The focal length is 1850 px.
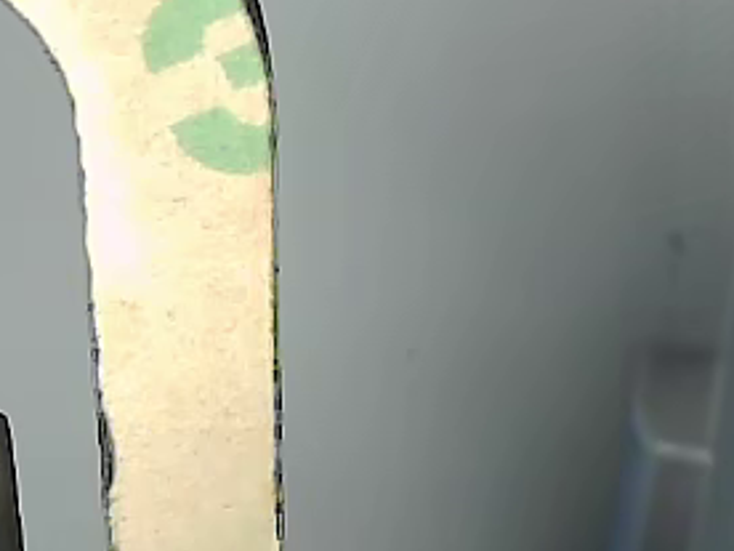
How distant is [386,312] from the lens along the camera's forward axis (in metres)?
0.20

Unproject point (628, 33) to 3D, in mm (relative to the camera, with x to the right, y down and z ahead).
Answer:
(27, -24, 183)

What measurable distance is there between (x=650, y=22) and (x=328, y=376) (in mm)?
56

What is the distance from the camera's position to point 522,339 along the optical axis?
0.20 meters

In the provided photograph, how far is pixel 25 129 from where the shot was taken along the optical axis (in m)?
0.20

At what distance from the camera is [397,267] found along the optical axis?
201 mm

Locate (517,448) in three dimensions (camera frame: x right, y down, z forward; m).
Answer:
(0.017, 0.020, 0.209)

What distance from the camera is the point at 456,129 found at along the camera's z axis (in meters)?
0.19

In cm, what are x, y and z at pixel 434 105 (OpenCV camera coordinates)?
(0.7, -1.8, 19.1)

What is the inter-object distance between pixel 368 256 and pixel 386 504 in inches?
1.26

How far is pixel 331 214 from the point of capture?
0.20 metres

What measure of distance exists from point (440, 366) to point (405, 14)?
0.136 feet

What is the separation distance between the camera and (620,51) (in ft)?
0.60

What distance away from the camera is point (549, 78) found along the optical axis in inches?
7.37

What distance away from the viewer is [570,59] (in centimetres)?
18.6
